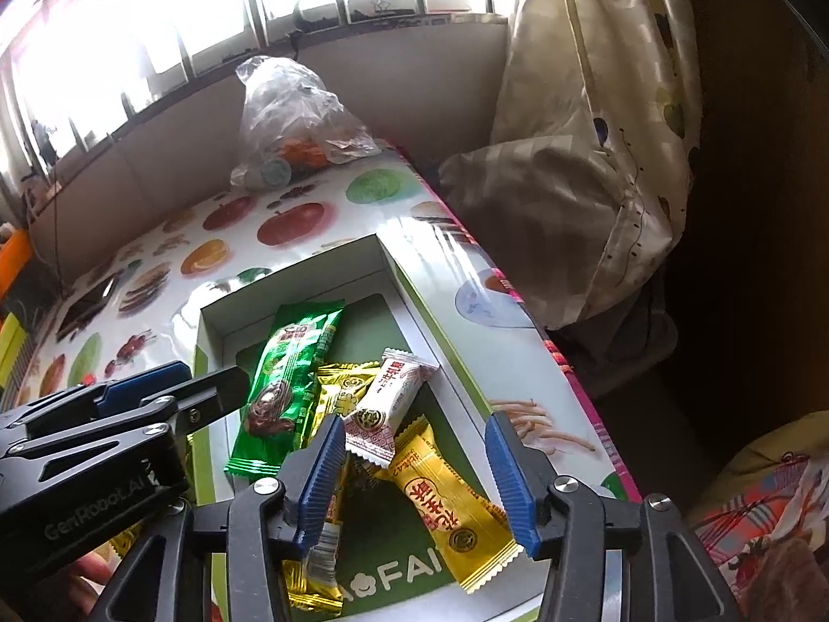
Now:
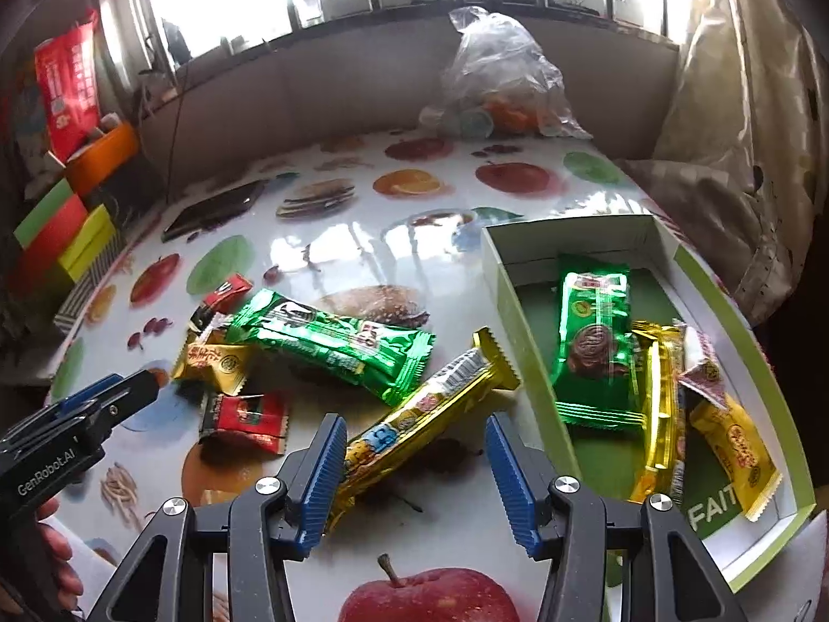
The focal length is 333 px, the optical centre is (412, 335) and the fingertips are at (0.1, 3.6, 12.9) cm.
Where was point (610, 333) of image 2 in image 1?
[287, 387]
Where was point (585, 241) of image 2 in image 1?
[303, 288]
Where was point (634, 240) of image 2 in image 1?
[366, 266]
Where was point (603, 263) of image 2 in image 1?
[319, 305]
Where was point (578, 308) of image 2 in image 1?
[268, 367]
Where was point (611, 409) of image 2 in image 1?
[278, 464]
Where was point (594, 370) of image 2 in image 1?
[264, 428]
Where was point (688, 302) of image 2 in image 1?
[418, 322]
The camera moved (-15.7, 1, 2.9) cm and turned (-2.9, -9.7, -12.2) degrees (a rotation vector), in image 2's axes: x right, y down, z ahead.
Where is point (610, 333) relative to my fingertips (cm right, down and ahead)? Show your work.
Match in image 1: (287, 387)
Lens distortion: too large to triangulate
Estimated depth ≈ 16.5 cm
Right of the camera ≈ 11.2 cm
Down from the camera ≈ -0.1 cm
Offset = (right, down, depth) - fingertips = (11.2, -0.1, 16.5) - (0.1, 3.6, 12.9) = (11.1, -3.7, 3.6) cm
Between the fingers? no
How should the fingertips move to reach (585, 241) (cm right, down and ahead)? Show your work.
Match in image 1: (303, 288)
Lens distortion: too large to triangulate
Estimated depth ≈ 21.3 cm
Right of the camera ≈ 12.7 cm
Down from the camera ≈ -6.8 cm
Offset = (right, down, depth) - fingertips = (12.7, -6.8, 21.3) - (0.1, 3.6, 12.9) = (12.6, -10.4, 8.4) cm
Between the fingers? no
